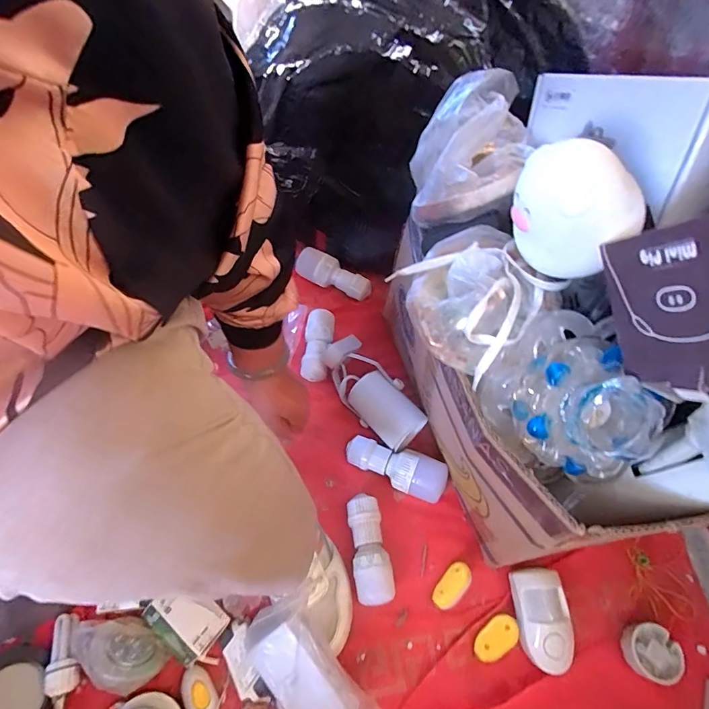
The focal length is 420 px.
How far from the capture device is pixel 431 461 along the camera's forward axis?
0.582 meters

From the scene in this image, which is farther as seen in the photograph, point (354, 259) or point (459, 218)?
point (354, 259)

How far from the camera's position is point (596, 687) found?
1.610 ft

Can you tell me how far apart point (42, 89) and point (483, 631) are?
618 millimetres

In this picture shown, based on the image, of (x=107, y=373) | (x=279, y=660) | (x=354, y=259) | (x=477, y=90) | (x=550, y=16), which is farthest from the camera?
(x=354, y=259)

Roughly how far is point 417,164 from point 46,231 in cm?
44.6

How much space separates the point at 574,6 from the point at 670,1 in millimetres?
103

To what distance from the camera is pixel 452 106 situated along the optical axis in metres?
0.434

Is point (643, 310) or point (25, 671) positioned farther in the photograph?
point (25, 671)

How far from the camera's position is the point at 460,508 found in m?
0.593

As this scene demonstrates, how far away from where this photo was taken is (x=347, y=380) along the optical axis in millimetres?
648

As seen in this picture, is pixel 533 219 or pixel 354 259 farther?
pixel 354 259

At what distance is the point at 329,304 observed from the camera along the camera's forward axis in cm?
78.8

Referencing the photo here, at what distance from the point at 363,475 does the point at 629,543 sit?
1.212 feet

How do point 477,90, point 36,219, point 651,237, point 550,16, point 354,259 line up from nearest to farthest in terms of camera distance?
1. point 36,219
2. point 651,237
3. point 477,90
4. point 550,16
5. point 354,259

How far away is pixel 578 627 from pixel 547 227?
1.639 ft

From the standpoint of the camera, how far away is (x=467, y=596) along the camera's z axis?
53.6cm

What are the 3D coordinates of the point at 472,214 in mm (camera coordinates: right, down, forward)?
(119, -142, 421)

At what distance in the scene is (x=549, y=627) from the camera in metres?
0.497

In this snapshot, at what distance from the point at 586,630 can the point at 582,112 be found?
0.606 m

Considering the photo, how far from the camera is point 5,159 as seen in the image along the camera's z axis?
11.2 cm

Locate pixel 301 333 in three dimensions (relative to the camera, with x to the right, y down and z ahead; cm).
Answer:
(-9.2, -3.7, 71.7)

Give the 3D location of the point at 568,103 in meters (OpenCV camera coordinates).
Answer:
(0.229, -0.268, 0.444)
